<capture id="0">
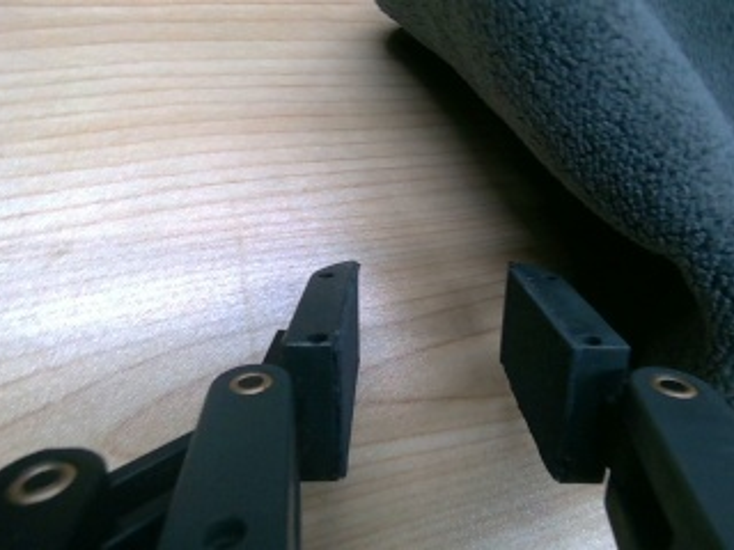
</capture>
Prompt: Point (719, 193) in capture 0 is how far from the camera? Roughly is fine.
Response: 10 cm.

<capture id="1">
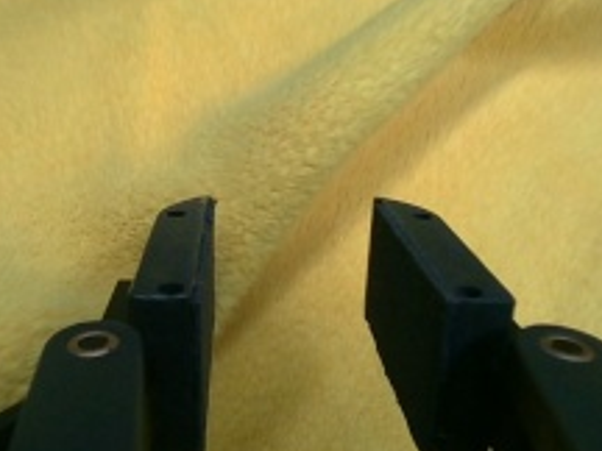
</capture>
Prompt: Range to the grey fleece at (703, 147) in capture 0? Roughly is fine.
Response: 10 cm.

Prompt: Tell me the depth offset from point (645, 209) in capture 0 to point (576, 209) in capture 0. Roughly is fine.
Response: 7 cm.

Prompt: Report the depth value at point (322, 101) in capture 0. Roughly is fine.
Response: 17 cm.

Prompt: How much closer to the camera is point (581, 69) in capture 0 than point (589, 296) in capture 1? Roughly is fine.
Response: 8 cm.

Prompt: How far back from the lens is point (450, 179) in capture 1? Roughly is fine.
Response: 19 cm.

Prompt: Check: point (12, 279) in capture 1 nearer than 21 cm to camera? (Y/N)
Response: Y.

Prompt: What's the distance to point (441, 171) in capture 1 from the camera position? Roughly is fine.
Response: 19 cm.

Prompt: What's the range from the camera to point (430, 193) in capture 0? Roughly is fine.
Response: 16 cm.

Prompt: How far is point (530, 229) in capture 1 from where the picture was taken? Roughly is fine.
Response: 19 cm.

